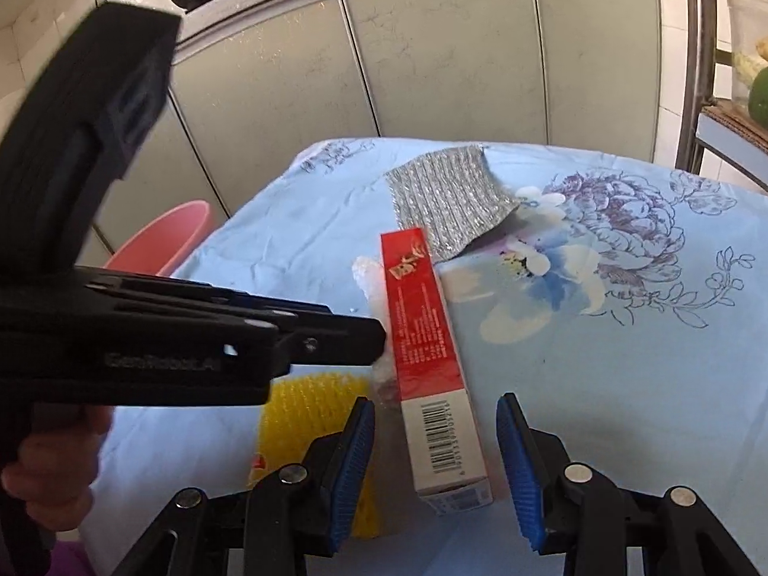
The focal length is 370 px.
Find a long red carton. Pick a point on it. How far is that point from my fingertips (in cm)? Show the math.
Where the fingertips would meet: pixel (436, 412), depth ≈ 12.9 cm
Long red carton: pixel (426, 335), depth ≈ 14.2 cm
Ahead = object depth − fingertip depth = 14.2 − 12.9 = 1.3 cm
Right of the fingertips ≈ -0.4 cm
Down from the fingertips ≈ -2.7 cm
Total distance = √(ahead² + right² + down²) = √(1.3² + (-0.4)² + (-2.7)²) = 3.0 cm
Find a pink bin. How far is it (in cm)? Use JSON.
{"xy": [160, 240], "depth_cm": 41.1}
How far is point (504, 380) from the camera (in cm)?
16.8
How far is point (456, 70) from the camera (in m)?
0.645
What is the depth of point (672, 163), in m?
0.818
